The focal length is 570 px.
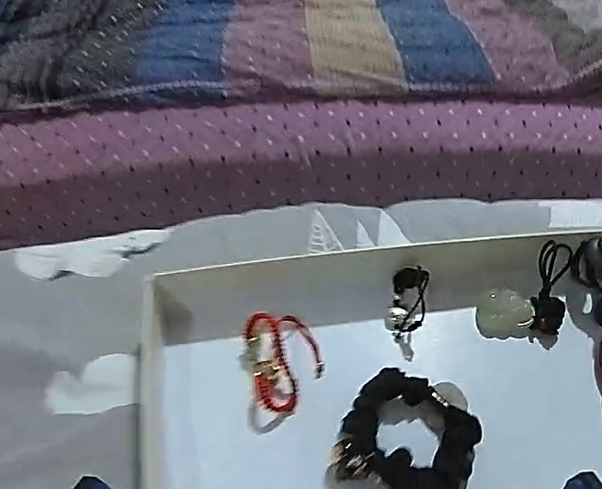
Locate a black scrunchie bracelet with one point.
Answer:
(414, 446)

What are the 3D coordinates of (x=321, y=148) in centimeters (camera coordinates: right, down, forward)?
(3.2, -15.9, 92.9)

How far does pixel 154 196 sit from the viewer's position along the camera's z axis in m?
0.957

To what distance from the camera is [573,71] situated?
0.961 meters

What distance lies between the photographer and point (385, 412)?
26.9 cm

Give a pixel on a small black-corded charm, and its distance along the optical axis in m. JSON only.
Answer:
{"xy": [409, 301], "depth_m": 0.313}

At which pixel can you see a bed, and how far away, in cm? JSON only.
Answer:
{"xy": [289, 45], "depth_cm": 102.0}

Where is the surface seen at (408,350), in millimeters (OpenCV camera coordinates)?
(57, 56, 296)

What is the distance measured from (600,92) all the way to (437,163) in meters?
0.392

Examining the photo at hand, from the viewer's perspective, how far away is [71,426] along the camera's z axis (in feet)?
0.866

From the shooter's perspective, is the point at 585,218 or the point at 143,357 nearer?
the point at 143,357

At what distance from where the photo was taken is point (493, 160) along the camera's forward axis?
3.081 feet

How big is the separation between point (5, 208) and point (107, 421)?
82.2 centimetres

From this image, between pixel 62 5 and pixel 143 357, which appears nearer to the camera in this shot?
pixel 143 357

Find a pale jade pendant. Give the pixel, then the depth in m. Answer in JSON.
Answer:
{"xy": [505, 312], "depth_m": 0.304}

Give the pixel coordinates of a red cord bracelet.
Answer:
(272, 367)

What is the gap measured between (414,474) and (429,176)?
778 mm

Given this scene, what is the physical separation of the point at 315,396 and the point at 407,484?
6.7 centimetres

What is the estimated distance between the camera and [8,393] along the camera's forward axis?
10.91 inches

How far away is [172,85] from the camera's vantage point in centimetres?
96.5

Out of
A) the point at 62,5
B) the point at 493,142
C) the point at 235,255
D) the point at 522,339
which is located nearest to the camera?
the point at 522,339

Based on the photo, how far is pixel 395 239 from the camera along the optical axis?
35.1cm
